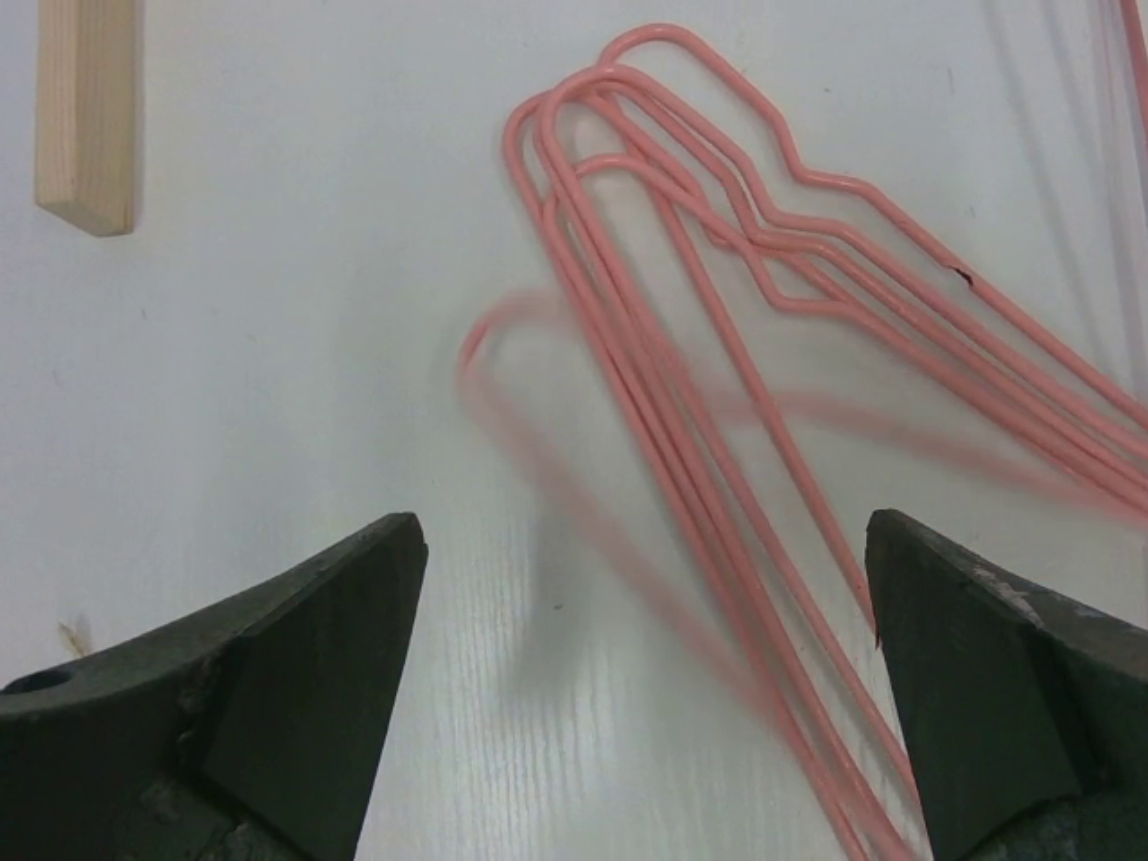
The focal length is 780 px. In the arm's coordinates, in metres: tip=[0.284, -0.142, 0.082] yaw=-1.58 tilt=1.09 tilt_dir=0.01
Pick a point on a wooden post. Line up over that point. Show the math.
Wooden post: pixel (88, 108)
Where the gripper would land: (653, 550)
Offset right in the image ≈ -0.166 m
Offset up in the image ≈ 0.129 m
Image right, in the arm's axes = (cos(yaw), sin(yaw)) = (cos(-1.58), sin(-1.58)) = (-0.009, -1.000)
Image up, in the arm's axes = (-sin(yaw), cos(yaw)) = (1.000, -0.009)
Move = offset right × image right + offset up × image up = -0.166 × (-0.009, -1.000) + 0.129 × (1.000, -0.009) = (0.130, 0.165) m
Target = tip + move = (0.284, -0.142) + (0.130, 0.165) = (0.414, 0.023) m
Length of the move = √(0.130² + 0.165²) = 0.210 m
Already lined up (within 0.02 m)? 0.210 ≥ 0.02, so no
